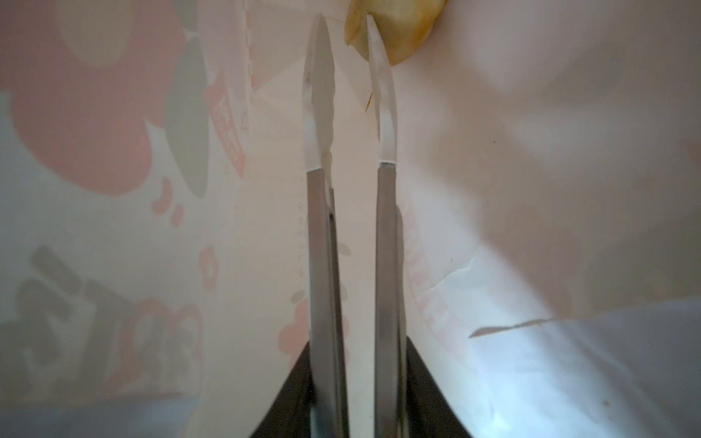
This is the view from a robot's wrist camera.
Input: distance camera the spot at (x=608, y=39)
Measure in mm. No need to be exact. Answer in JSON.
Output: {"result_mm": 90}
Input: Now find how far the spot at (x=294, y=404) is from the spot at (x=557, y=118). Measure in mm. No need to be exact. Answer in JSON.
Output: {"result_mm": 140}
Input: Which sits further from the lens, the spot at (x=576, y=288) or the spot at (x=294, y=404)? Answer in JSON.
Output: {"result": "spot at (x=576, y=288)"}
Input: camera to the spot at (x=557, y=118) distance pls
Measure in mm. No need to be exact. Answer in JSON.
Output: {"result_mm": 106}
